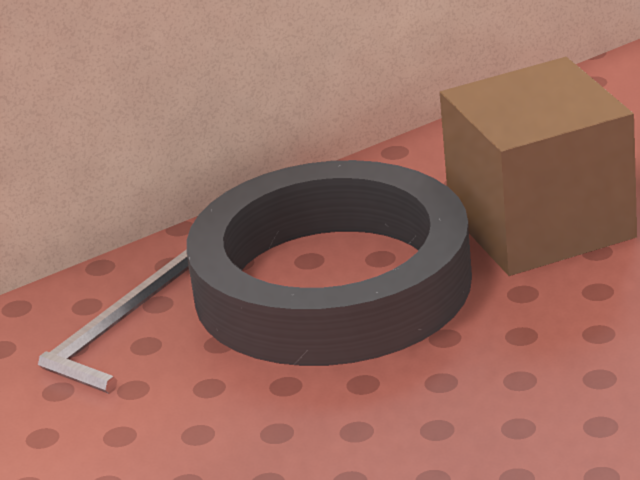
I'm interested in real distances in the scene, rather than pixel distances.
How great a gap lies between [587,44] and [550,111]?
0.152m

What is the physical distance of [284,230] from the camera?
2.719 ft

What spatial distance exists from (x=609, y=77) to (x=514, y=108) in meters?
0.138

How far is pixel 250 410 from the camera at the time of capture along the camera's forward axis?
74.0 cm

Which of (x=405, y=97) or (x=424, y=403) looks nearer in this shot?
(x=424, y=403)

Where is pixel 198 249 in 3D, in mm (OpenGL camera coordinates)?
(-44, -3, -787)

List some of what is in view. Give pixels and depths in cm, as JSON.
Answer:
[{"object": "block", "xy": [541, 164], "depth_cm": 77.7}]

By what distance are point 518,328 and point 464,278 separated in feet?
0.094

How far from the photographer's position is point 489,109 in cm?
79.5

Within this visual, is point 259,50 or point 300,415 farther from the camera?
point 259,50

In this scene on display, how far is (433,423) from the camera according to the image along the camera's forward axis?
0.724 metres

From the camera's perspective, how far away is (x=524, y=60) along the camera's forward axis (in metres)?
0.916

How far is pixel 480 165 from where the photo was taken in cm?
79.1

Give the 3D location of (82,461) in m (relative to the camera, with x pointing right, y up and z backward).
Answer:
(-0.079, -0.074, -0.725)

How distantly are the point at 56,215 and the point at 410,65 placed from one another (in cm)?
16.3

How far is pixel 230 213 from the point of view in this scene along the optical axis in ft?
2.647

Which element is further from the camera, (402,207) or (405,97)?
(405,97)

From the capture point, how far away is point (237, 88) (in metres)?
0.841
